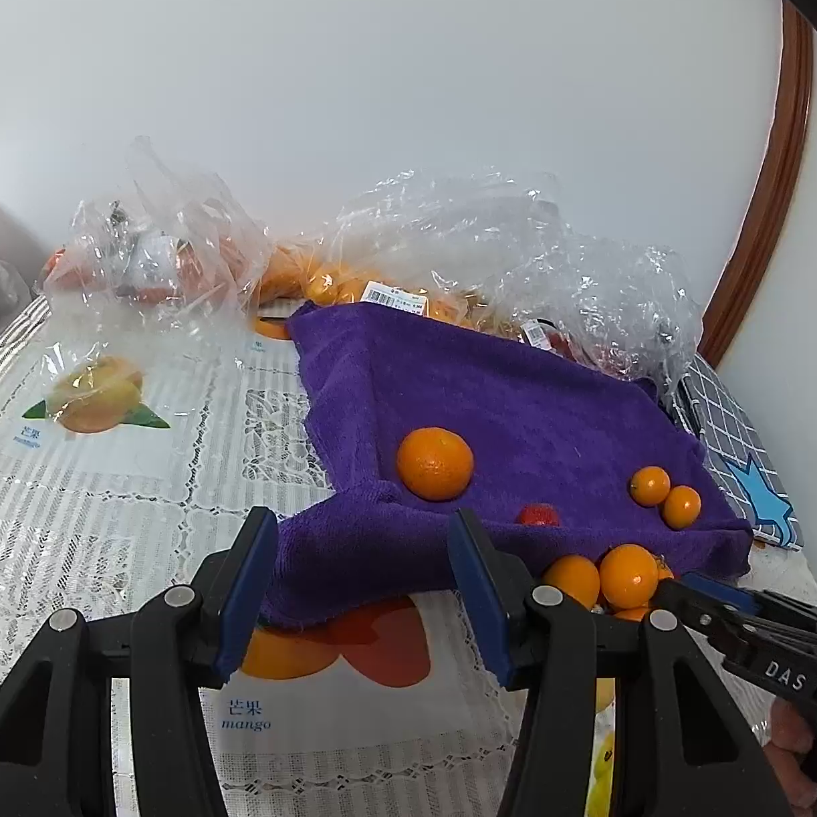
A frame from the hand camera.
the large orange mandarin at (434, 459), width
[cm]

4.1 cm

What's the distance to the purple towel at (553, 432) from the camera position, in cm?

30.9 cm

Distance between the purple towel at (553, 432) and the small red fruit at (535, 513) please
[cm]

13.0 cm

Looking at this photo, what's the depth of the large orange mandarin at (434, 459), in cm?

20.2 cm

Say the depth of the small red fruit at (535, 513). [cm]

20.2 cm

